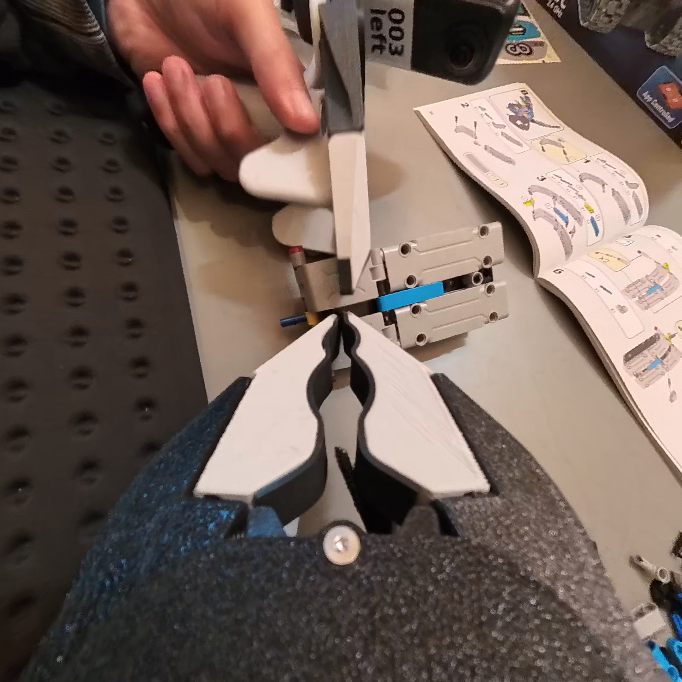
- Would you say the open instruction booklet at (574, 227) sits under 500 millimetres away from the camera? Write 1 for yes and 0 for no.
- 1
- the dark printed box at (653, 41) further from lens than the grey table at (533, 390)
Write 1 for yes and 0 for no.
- 1
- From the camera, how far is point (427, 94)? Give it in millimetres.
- Around 281 millimetres
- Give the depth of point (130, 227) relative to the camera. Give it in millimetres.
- Around 179 millimetres
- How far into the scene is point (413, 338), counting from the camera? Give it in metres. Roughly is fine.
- Around 0.16 metres
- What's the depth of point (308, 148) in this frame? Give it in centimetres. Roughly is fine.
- Around 15 centimetres
